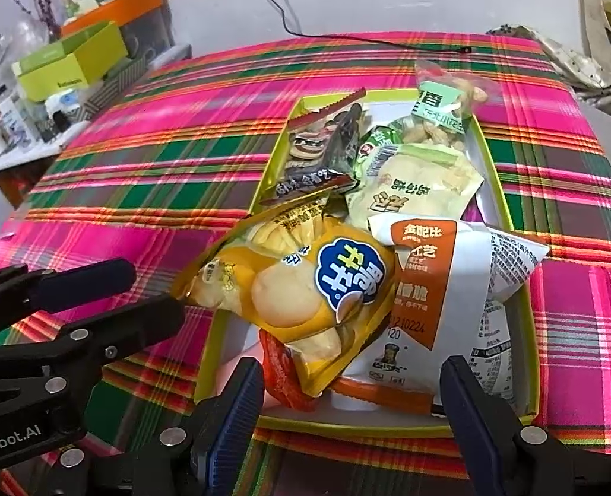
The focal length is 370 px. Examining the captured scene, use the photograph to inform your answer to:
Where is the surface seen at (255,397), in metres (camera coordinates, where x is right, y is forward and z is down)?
(-0.016, 0.104, 0.045)

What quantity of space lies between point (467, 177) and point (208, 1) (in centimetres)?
93.4

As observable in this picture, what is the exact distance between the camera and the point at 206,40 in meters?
0.875

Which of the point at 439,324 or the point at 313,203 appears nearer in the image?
the point at 439,324

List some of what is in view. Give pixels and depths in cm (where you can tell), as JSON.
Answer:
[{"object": "yellow tray", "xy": [487, 168]}, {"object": "yellow snack bag", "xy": [304, 292], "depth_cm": 15.2}, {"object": "orange-and-white bag", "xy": [446, 304], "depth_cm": 12.7}]

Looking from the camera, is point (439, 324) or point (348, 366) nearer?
point (439, 324)

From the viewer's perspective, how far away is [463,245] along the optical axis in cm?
13.2

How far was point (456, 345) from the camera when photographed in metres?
0.126

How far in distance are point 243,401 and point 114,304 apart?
210 millimetres

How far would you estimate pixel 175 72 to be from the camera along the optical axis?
25.50 inches

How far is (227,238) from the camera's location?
0.174 meters

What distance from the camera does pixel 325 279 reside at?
0.155 m

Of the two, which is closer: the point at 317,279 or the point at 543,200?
the point at 317,279

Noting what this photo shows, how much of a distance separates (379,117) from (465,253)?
0.225 meters

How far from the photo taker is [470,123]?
0.258m

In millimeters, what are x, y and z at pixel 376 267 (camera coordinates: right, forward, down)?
(33, 169, 9)

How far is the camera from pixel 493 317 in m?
0.140

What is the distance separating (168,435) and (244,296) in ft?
0.260
